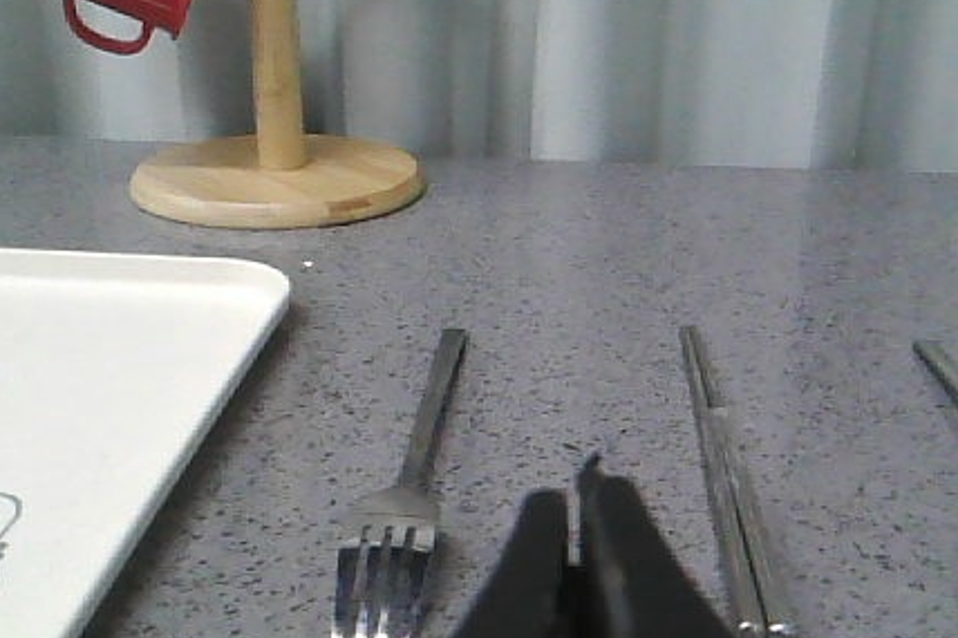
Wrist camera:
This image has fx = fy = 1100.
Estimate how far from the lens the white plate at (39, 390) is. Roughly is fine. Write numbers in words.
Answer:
thirty-seven centimetres
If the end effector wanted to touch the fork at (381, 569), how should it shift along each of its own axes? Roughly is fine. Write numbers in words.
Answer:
five centimetres left / ten centimetres down / fourteen centimetres forward
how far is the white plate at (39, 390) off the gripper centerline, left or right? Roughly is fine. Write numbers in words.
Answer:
eighteen centimetres left
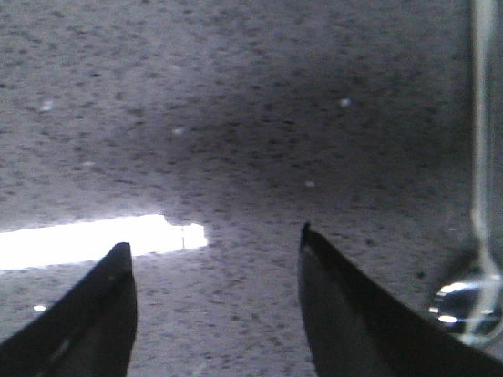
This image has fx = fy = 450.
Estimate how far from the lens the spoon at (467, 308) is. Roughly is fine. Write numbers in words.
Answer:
twenty centimetres
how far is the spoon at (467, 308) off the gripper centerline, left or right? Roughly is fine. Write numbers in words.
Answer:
eleven centimetres right
